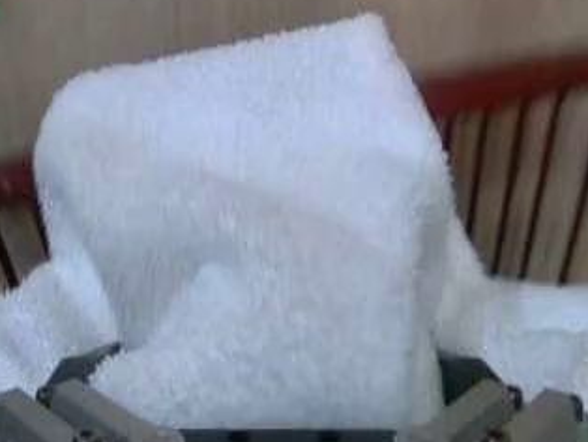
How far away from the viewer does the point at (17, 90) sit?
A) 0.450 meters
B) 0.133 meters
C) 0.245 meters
C) 0.245 meters
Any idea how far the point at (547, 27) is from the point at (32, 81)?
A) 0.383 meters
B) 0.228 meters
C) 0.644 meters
B) 0.228 meters
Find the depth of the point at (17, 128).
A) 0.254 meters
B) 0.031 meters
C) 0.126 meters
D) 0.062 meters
A) 0.254 meters
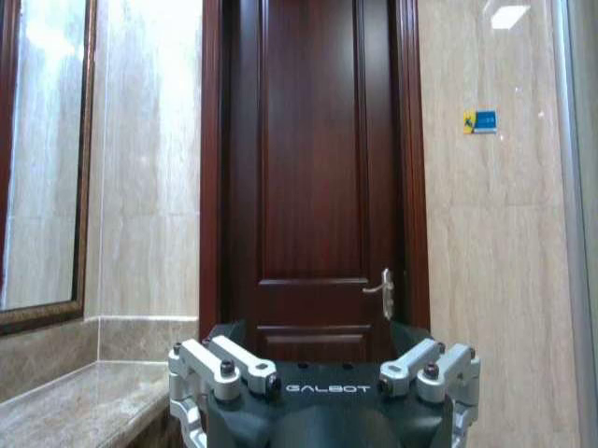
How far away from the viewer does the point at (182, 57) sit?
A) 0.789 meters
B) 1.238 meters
B) 1.238 meters
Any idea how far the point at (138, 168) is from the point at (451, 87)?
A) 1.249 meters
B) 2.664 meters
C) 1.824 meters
A) 1.249 meters
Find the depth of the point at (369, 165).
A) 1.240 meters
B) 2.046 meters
A) 1.240 meters
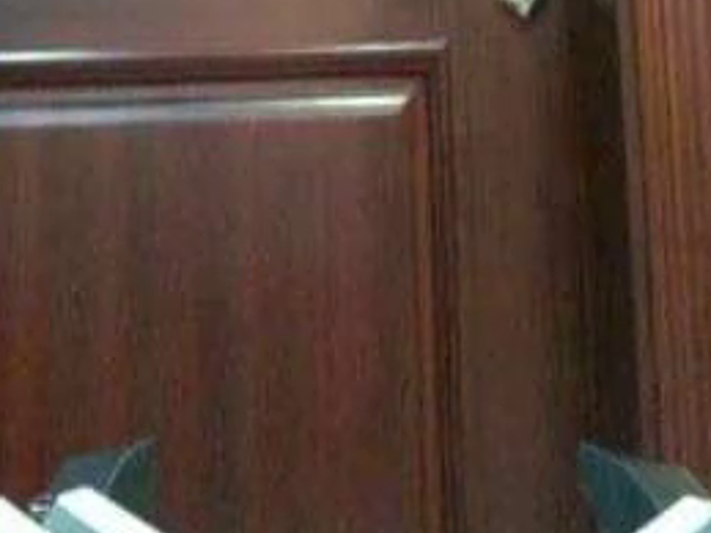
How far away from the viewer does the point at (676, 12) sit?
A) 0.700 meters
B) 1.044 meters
A) 0.700 meters
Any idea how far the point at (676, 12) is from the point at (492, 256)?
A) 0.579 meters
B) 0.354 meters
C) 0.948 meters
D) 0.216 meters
D) 0.216 meters
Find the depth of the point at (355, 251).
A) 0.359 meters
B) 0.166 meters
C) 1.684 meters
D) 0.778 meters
D) 0.778 meters
